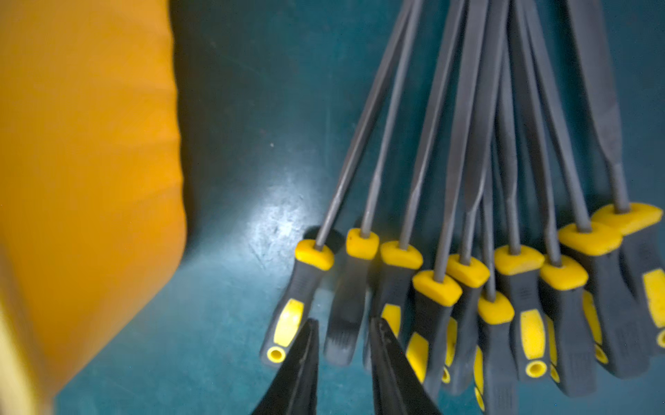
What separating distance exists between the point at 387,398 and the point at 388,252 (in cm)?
4.4

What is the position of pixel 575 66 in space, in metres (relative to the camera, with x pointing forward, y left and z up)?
(0.080, -0.083, 0.045)

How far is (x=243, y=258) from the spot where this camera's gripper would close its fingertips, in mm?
54

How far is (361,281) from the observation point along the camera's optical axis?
0.093m

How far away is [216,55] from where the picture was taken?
87 mm

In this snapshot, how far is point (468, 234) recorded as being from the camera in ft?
0.286

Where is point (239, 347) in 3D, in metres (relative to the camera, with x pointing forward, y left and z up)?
(0.129, 0.052, -0.073)

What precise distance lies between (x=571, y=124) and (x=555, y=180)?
0.065 feet

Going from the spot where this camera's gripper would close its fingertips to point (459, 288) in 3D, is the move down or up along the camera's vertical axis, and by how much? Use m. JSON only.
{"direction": "up", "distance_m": 0.021}

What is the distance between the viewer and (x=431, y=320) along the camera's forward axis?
89 millimetres

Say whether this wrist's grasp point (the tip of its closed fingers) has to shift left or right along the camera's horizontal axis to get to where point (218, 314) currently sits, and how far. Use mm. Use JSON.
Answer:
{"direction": "left", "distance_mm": 61}

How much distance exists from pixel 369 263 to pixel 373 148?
43 millimetres

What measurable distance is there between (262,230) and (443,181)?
8.1cm

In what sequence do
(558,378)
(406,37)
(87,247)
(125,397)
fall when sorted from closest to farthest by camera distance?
(87,247), (406,37), (558,378), (125,397)

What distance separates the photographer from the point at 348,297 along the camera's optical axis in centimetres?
9.3

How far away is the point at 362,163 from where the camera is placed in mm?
95

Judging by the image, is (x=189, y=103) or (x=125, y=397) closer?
(x=189, y=103)

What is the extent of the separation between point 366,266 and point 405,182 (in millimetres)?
35

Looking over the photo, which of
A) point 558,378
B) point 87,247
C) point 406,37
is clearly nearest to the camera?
point 87,247

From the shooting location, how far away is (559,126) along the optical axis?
3.21 inches

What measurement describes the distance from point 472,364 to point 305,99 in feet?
0.401

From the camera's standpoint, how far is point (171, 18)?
0.277 feet

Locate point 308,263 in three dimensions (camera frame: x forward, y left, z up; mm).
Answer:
(97, 10, -22)

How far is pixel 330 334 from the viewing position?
94 mm

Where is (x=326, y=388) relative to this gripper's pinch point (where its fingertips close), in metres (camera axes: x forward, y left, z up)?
(0.039, 0.005, -0.048)

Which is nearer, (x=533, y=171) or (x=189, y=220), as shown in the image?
(x=533, y=171)
